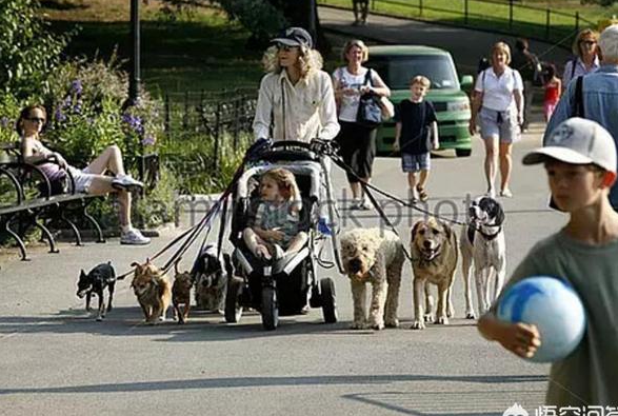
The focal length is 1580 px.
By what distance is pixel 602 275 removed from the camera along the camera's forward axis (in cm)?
515

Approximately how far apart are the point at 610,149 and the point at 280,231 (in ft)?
21.7

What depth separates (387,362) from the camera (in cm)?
1023

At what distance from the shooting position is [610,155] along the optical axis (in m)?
5.19

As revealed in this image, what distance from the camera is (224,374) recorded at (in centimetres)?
993

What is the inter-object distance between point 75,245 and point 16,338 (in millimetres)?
4207

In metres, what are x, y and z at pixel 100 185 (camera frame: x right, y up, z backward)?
(-2.03, 0.22, -15.36)

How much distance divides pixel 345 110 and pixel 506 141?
225 centimetres

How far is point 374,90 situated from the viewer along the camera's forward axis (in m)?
18.0

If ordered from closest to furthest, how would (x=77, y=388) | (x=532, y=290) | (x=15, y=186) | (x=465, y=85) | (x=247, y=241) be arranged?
(x=532, y=290) < (x=77, y=388) < (x=247, y=241) < (x=15, y=186) < (x=465, y=85)

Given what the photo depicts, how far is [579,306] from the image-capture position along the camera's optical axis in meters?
5.04

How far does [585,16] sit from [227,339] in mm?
55372

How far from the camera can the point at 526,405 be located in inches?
354

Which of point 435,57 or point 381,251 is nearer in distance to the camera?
point 381,251

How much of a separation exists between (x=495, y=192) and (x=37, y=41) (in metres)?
7.16

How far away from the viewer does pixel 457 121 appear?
2622cm

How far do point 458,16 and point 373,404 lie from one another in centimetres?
5425

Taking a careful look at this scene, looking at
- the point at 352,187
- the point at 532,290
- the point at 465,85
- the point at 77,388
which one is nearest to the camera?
the point at 532,290

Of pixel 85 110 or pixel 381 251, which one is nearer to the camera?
pixel 381 251

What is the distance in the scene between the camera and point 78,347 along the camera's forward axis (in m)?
10.9

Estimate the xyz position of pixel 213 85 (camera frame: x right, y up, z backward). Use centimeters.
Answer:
(-242, 309, -3994)

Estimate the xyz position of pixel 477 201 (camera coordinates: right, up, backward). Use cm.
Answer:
(119, 4, -1119)

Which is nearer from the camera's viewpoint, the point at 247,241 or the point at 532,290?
the point at 532,290
